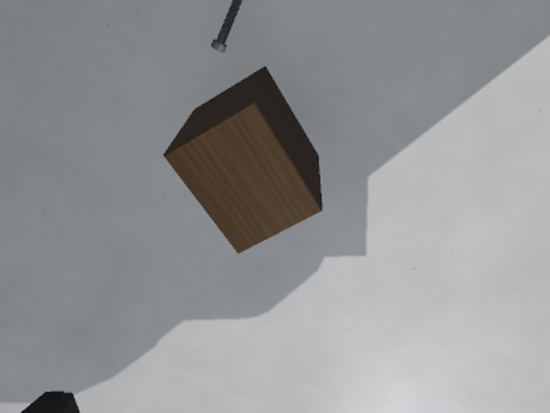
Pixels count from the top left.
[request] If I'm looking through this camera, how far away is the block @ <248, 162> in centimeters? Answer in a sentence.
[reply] The picture puts the block @ <248, 162> at a depth of 18.1 centimeters.
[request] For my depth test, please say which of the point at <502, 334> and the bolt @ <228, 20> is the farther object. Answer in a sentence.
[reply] Measured from the camera, the farther of the point at <502, 334> and the bolt @ <228, 20> is the point at <502, 334>.
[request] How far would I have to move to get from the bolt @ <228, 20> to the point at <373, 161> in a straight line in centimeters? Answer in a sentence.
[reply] A string stretched from the bolt @ <228, 20> to the point at <373, 161> would measure 9.0 centimeters.
